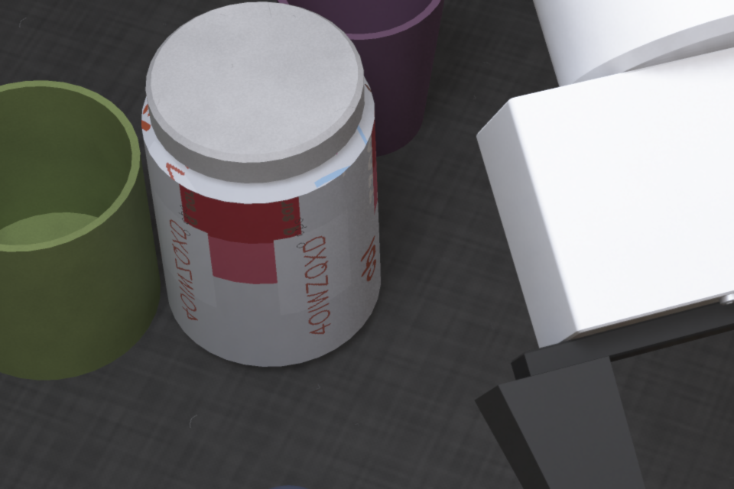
How far off is the jar @ <264, 182> from the surface at <141, 139>? Reply in plain English.
The straight-line distance between the surface at <141, 139> and the jar @ <264, 182> is 17.1 cm.
Please report the distance between the lens and the jar @ <264, 182>. Reply in plain English.
Looking through the camera, the jar @ <264, 182> is about 82.3 cm away.
Would you say the surface at <140, 94> or the surface at <549, 35> is farther from the camera? Reply in plain English.
Of the two, the surface at <140, 94> and the surface at <549, 35>, the farther is the surface at <140, 94>.
Can you tell how far the surface at <17, 97> is from the camera? Reply in plain English.
As far as I can tell, the surface at <17, 97> is 89.8 cm from the camera.
how far away is the surface at <274, 329> from the camera in this shot
Reply in plain English.
From where the picture was taken, the surface at <274, 329> is about 88.1 cm away.
Say how far the surface at <168, 212> is from the surface at <274, 329>. Reply in plain English.
Measured point to point, the surface at <168, 212> and the surface at <274, 329> are 6.4 cm apart.
